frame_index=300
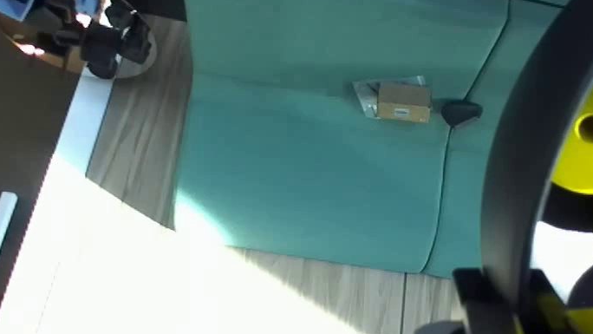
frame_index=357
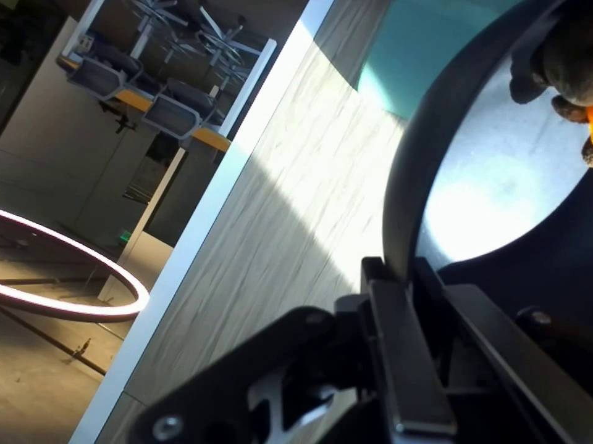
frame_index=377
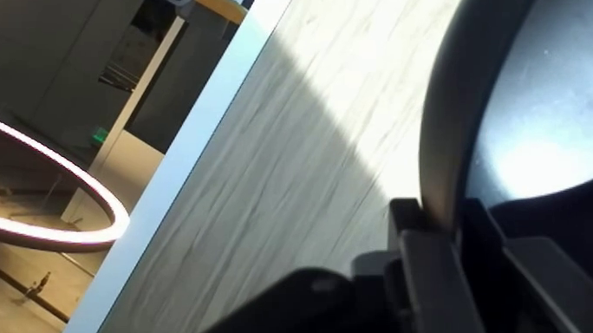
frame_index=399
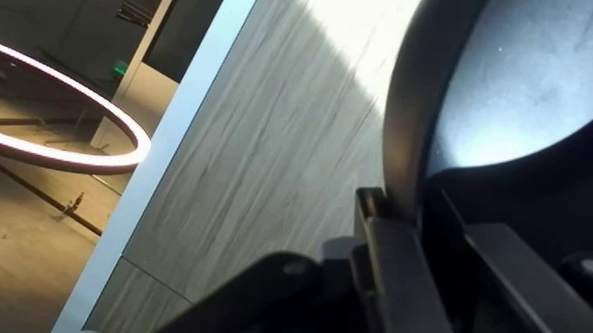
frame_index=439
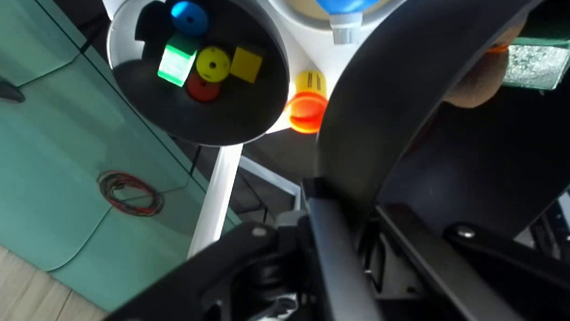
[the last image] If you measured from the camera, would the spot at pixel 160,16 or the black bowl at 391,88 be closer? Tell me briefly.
That's the black bowl at 391,88.
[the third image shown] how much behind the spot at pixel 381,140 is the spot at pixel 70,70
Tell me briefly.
The spot at pixel 70,70 is 4.50 m farther back.
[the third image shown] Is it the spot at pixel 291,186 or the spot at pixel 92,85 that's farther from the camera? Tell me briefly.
The spot at pixel 92,85 is further.
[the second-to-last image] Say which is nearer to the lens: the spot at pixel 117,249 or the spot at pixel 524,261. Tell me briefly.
Closer: the spot at pixel 524,261
